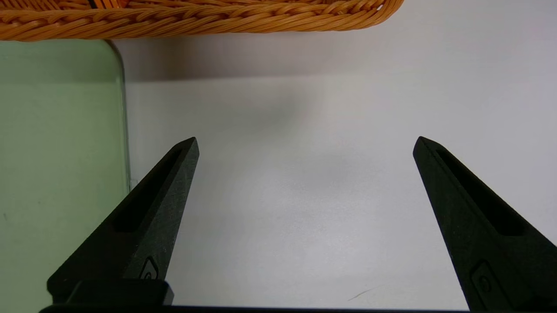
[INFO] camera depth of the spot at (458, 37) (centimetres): 26.4
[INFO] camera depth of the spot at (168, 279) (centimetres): 25.2
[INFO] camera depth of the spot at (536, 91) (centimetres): 27.0
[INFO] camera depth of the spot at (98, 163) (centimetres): 24.6
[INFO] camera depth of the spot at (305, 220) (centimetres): 25.9
